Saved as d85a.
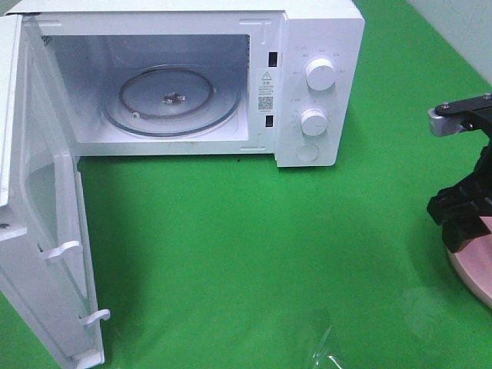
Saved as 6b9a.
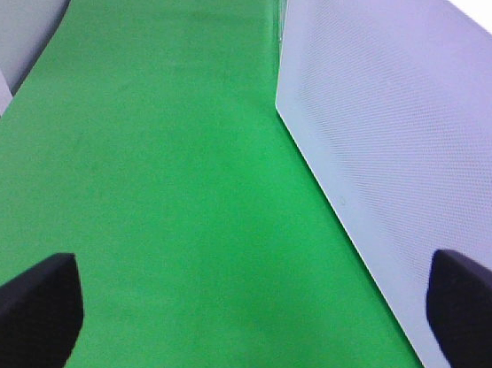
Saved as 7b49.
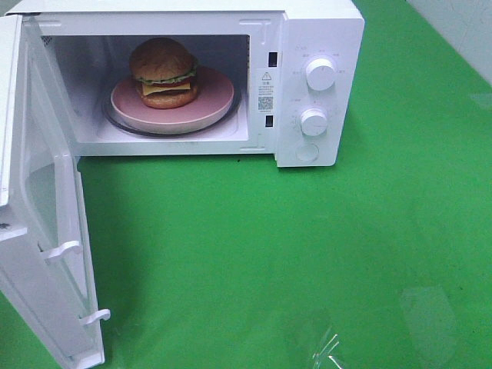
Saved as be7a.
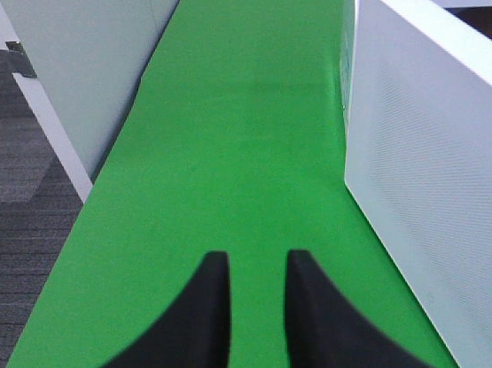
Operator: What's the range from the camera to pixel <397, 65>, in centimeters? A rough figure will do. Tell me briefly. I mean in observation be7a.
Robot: Depth: 34 cm.
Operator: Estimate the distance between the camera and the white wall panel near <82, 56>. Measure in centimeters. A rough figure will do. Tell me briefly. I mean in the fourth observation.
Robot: Estimated at 60 cm.
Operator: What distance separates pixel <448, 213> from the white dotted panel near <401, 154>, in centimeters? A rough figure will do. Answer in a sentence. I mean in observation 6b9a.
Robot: That's roughly 6 cm.
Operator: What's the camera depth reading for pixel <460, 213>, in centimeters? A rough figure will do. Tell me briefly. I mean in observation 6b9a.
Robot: Roughly 28 cm from the viewpoint.
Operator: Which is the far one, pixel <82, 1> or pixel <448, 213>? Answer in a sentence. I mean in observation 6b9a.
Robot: It would be pixel <82, 1>.
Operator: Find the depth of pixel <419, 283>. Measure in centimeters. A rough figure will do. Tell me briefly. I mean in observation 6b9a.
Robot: 34 cm.
